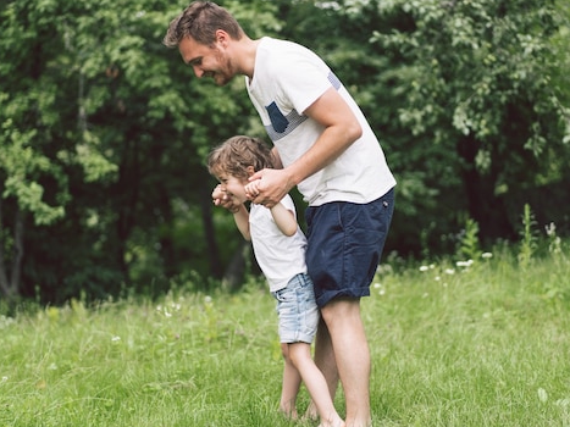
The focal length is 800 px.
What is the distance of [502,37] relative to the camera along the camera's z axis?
6.29 metres

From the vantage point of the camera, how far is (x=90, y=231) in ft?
42.1

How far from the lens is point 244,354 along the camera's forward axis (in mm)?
4569

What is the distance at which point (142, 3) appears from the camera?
8.68 m

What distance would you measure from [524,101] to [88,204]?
6.89 meters

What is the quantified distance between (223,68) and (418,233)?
10010 mm

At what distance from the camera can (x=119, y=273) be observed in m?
11.9

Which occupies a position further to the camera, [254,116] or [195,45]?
[254,116]

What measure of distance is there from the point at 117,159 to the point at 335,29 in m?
4.07

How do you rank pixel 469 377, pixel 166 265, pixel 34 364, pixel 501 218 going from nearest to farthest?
pixel 469 377, pixel 34 364, pixel 501 218, pixel 166 265

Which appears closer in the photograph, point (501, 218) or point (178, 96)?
point (178, 96)

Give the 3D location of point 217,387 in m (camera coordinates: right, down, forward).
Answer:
(-0.33, 0.85, 3.94)

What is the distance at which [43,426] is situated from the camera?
11.2 ft

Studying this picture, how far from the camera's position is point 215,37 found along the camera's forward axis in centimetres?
303

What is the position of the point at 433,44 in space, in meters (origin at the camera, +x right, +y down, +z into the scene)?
(1.24, -1.41, 6.67)

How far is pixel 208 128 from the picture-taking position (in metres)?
10.4

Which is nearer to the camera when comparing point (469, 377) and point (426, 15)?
point (469, 377)

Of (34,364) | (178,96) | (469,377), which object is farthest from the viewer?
(178,96)

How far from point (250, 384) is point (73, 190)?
875cm

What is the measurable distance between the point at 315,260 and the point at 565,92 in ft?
21.1

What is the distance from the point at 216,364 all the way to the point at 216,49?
191 cm

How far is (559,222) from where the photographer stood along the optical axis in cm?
998

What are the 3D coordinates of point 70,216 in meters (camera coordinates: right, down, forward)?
(-3.28, 0.05, 12.26)
